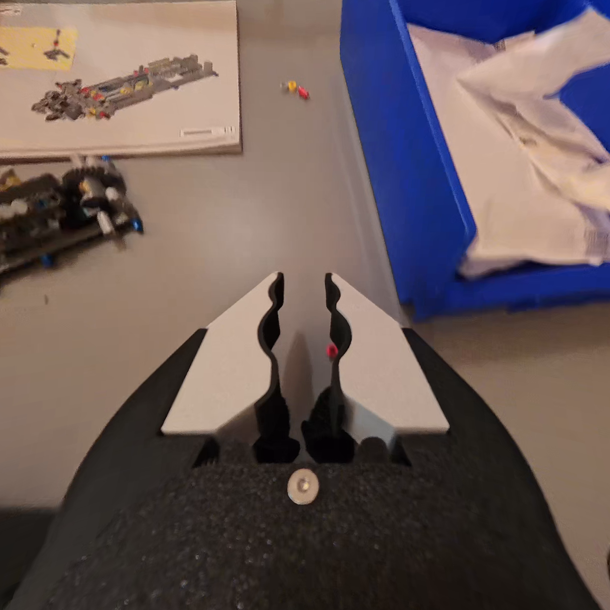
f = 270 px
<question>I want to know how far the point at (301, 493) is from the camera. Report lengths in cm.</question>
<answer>About 5.3 cm.</answer>
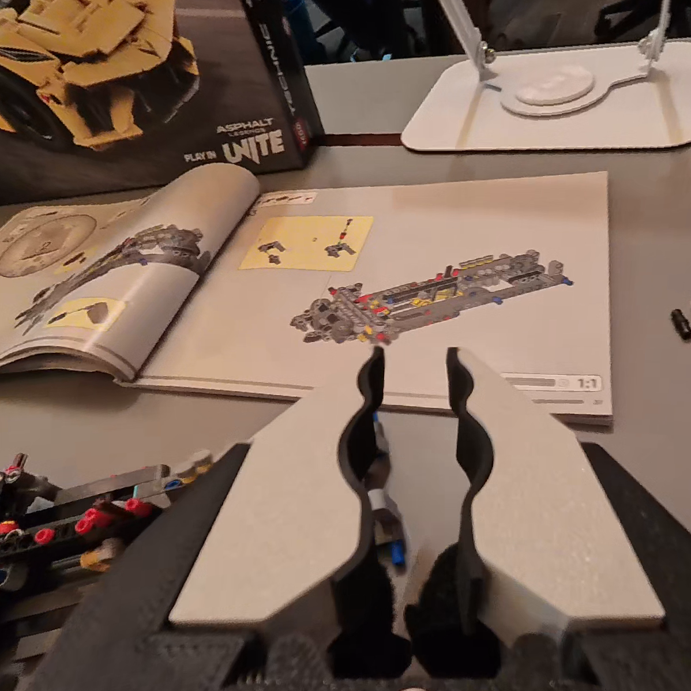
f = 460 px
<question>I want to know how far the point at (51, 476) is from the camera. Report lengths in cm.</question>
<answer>About 26.5 cm.</answer>
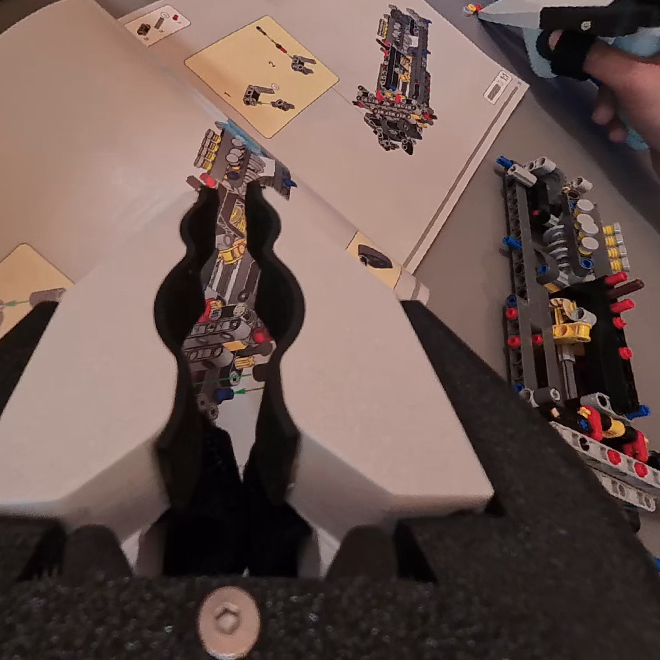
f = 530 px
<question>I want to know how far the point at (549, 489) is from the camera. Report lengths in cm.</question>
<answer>About 7.5 cm.</answer>
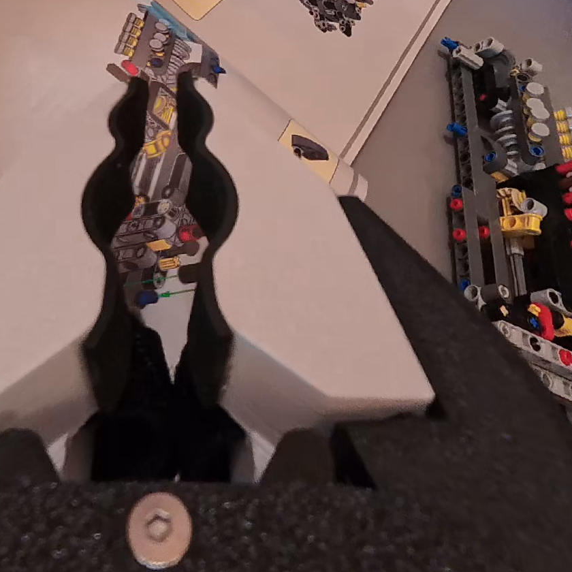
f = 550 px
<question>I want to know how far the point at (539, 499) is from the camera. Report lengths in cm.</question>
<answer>About 6.9 cm.</answer>
